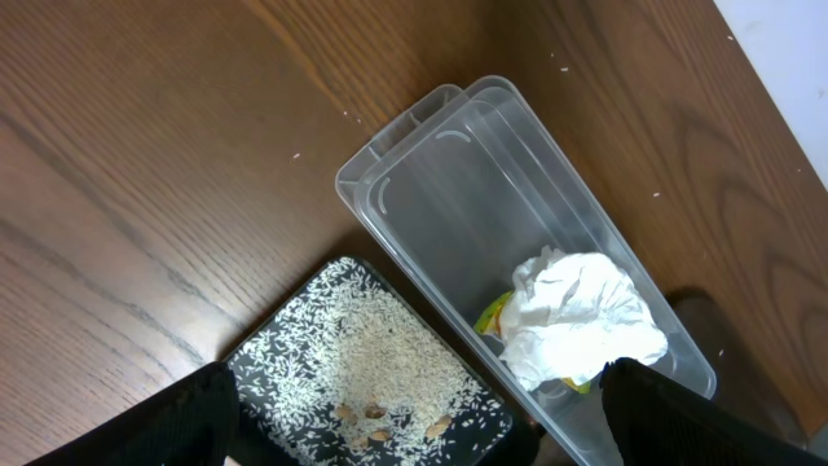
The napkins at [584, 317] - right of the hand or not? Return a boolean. true
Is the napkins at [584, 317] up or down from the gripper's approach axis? down
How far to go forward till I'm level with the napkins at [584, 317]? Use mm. 211 mm
